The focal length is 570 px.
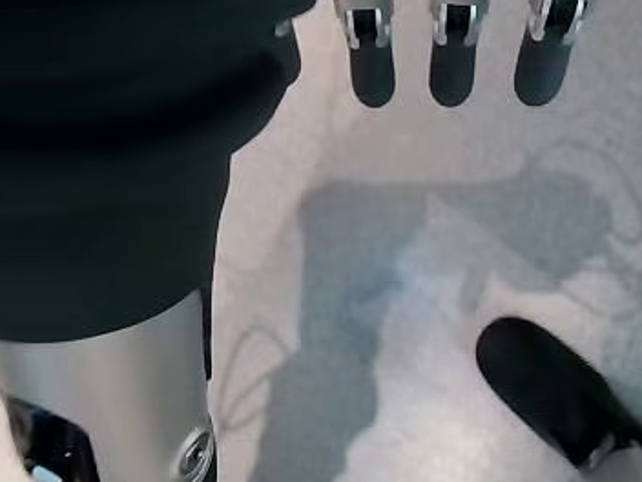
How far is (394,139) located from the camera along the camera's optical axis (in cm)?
53.9

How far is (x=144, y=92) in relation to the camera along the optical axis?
7.4 cm

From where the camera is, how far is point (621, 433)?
42.2cm

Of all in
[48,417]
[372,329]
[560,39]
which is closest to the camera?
[48,417]

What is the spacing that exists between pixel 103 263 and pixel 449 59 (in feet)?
0.438

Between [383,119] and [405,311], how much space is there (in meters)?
0.183

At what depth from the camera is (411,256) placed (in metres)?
0.529

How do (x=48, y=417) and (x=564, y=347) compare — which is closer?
(x=48, y=417)

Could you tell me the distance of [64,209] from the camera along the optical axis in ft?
0.278

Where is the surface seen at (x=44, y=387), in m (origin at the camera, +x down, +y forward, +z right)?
(0.026, 0.113, -0.050)

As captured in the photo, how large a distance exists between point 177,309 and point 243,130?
4.2 centimetres

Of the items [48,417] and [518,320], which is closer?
[48,417]

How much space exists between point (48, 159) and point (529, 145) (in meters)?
0.482

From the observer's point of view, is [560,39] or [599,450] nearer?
[560,39]

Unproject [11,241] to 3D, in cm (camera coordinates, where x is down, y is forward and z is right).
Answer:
(0.0, 9.1, -4.5)

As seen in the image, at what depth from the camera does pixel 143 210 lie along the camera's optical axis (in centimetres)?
9.3

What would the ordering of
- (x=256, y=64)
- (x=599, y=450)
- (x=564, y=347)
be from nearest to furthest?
(x=256, y=64) → (x=599, y=450) → (x=564, y=347)

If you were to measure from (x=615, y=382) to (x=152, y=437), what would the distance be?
443mm

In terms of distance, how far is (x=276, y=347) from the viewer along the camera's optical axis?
1.864 feet

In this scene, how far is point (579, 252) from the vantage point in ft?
1.564

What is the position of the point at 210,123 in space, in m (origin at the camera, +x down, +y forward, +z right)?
(-0.016, 0.081, -0.015)

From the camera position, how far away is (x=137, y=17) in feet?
0.215

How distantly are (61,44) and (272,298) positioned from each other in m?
0.514
